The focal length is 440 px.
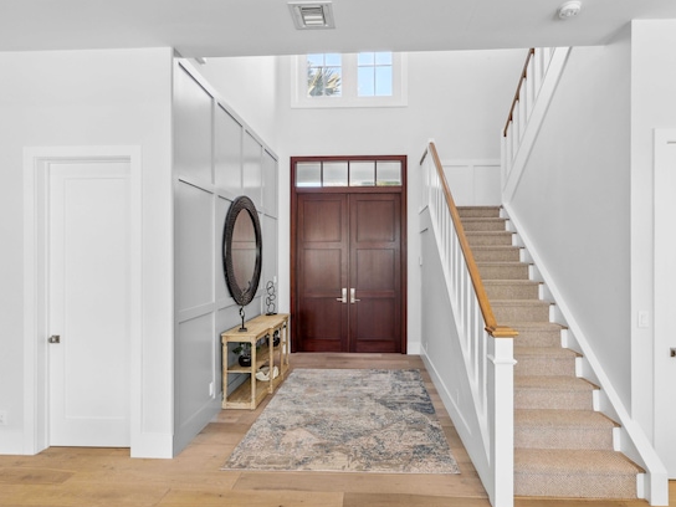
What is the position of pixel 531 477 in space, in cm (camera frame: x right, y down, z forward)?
(111, 128, 251)

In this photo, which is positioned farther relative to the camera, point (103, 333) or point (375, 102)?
point (375, 102)

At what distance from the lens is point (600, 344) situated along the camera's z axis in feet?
9.87

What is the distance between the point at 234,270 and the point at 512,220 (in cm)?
304

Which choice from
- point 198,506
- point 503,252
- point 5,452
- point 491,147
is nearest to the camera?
point 198,506

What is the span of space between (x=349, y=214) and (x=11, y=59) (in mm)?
4117

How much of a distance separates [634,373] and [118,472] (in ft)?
10.7

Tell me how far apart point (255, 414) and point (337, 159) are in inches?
150

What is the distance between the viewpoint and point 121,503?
2.51 m

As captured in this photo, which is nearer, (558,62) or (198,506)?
(198,506)

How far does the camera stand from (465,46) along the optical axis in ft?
9.78

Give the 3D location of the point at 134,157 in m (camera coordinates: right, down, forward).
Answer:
(-1.38, -0.66, 3.06)

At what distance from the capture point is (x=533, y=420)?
2.80 meters

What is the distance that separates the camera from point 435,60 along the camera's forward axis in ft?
20.9

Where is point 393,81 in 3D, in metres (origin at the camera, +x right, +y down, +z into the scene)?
(0.81, -2.51, 6.43)

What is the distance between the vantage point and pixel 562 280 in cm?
361

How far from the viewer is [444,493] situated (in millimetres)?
2554

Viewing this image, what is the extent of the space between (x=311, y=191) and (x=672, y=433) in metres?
4.90

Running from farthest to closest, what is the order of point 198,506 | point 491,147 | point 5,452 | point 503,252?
point 491,147 > point 503,252 > point 5,452 > point 198,506

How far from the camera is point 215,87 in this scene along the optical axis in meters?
3.95

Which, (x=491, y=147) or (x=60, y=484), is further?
(x=491, y=147)

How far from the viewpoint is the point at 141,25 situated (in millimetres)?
2732

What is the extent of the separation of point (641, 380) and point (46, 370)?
13.0ft
